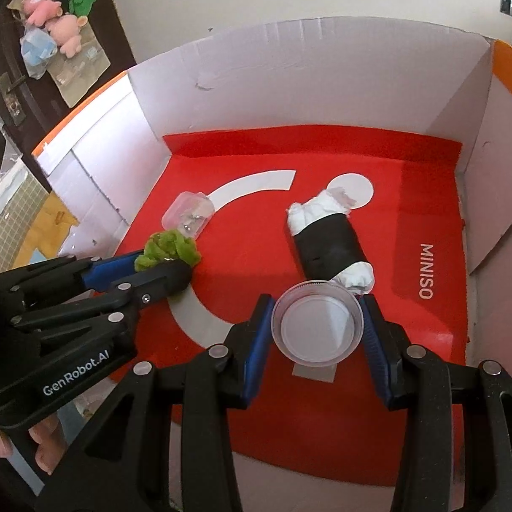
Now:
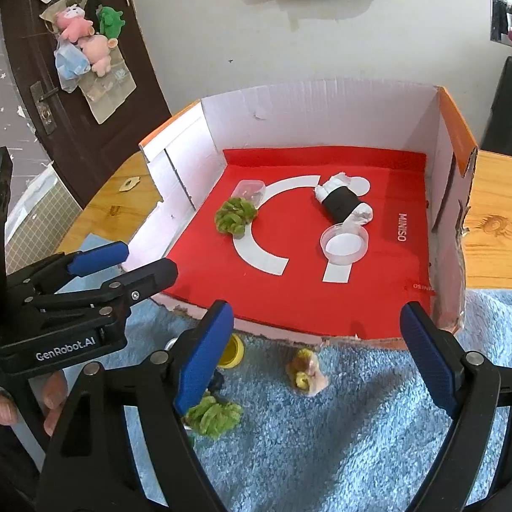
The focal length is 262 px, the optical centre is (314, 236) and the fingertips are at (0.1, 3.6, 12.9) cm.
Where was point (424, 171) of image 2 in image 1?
[455, 166]
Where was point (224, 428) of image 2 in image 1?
out of view
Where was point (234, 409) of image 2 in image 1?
out of view
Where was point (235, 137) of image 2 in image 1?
[177, 116]
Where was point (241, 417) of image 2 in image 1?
out of view
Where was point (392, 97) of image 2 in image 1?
[414, 50]
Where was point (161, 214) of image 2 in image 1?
[78, 242]
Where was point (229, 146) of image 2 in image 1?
[170, 130]
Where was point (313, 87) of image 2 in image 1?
[283, 32]
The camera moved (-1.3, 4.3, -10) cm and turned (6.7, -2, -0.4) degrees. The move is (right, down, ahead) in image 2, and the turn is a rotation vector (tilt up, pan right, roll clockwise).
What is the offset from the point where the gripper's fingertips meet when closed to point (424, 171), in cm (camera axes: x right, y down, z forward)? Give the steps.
In image 1: (455, 166)
Lens distortion: too large to triangulate
Depth by eye ~ 26.8 cm
Right of the camera ~ 12.2 cm
Down from the camera ~ -7.3 cm
Offset = (right, down, depth) - fingertips = (12.2, -7.3, 26.8) - (0.1, 3.6, 12.9) = (12.1, -10.9, 13.9) cm
Would the fingertips close on that exact spot? no
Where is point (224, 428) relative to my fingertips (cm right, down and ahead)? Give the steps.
In image 1: out of view, so can't triangulate
Depth by eye ~ 13.1 cm
Right of the camera ~ -6.0 cm
Down from the camera ~ 12.8 cm
Offset = (right, down, depth) - fingertips = (-6.0, 12.8, 13.1) - (0.1, 3.6, 12.9) = (-6.1, 9.2, 0.2) cm
Would the fingertips close on that exact spot? no
